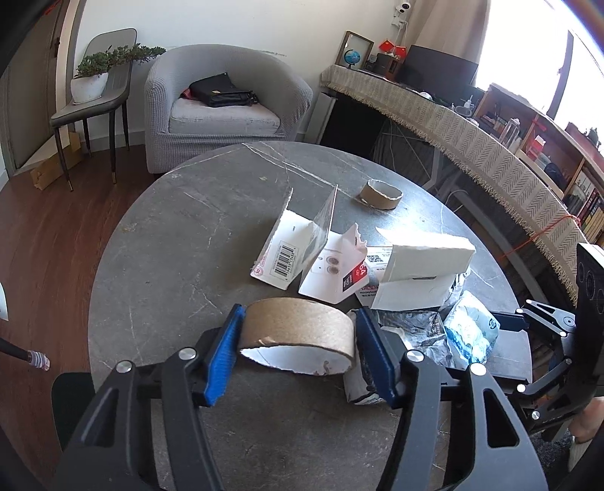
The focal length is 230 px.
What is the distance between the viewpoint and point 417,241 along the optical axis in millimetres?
123

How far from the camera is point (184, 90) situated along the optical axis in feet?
2.91

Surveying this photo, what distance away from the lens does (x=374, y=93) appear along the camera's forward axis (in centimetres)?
98.9

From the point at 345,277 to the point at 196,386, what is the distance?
0.380ft

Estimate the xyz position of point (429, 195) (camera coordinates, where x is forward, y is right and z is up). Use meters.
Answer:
(0.359, 0.231, 0.097)

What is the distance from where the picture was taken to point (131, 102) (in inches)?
35.76

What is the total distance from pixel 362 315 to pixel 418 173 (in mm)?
1500

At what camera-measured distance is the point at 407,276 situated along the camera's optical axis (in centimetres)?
12.8

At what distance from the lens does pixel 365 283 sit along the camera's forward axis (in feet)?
0.45

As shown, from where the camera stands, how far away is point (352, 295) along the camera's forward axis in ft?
0.52

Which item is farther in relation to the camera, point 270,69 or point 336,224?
point 270,69

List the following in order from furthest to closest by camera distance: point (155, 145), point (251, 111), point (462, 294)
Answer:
point (251, 111) → point (155, 145) → point (462, 294)

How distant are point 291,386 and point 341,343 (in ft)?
0.14

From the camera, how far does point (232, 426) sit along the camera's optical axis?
8.3cm

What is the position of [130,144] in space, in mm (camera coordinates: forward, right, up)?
(1118, -1124, 701)

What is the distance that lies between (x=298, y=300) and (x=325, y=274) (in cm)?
6.7

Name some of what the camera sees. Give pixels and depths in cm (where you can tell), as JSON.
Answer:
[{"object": "grey armchair", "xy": [227, 102], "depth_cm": 86.9}, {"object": "grey marble table", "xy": [170, 242], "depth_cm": 14.4}, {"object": "brown cardboard tape ring", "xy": [298, 327]}]

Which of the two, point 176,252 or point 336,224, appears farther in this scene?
point 336,224
